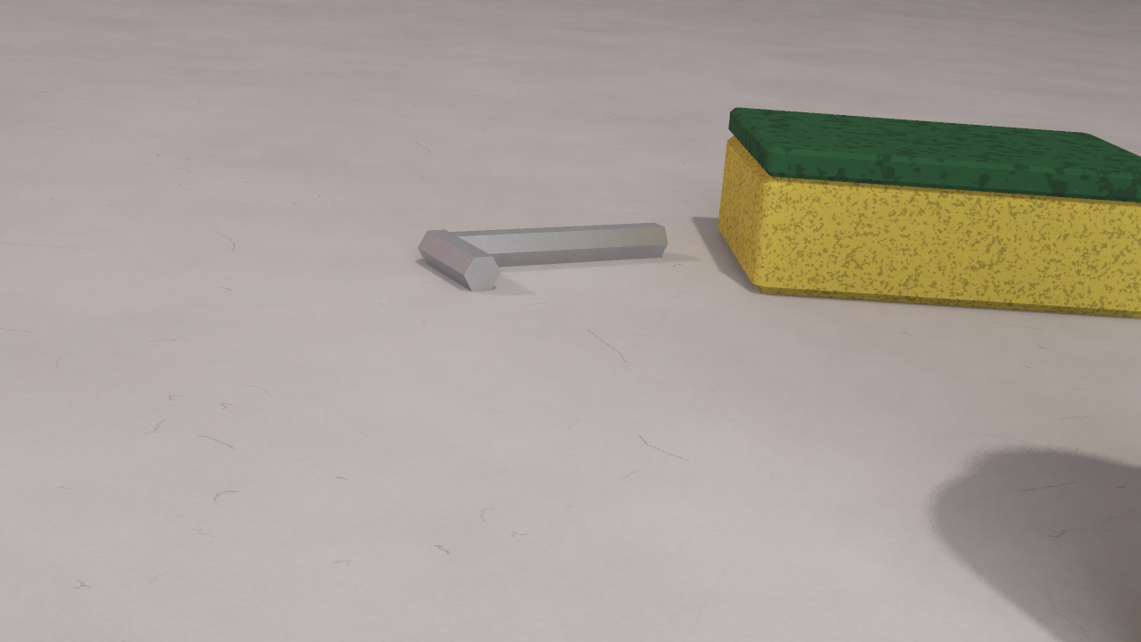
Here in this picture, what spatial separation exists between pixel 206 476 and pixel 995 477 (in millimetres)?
114

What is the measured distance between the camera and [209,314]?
0.892ft

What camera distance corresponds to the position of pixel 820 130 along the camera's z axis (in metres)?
0.335

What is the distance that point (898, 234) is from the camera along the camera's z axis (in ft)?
1.026

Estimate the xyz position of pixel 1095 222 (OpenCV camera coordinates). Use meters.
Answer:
(0.109, -0.020, 0.314)

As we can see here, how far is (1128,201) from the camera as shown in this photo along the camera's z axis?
31.5cm

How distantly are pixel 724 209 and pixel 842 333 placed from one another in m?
0.074

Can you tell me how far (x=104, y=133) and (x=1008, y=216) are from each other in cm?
25.6

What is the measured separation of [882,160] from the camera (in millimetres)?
308

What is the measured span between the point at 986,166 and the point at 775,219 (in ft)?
0.146

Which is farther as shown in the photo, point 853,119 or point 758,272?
point 853,119

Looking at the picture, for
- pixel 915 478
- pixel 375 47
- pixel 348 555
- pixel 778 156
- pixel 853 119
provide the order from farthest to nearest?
pixel 375 47, pixel 853 119, pixel 778 156, pixel 915 478, pixel 348 555

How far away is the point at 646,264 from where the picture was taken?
33.4 cm

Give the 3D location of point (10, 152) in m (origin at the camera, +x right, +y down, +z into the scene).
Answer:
(-0.147, -0.044, 0.396)

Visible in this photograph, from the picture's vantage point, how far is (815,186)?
1.016 ft

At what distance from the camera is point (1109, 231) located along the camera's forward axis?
315 millimetres

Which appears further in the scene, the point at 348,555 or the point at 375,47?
the point at 375,47
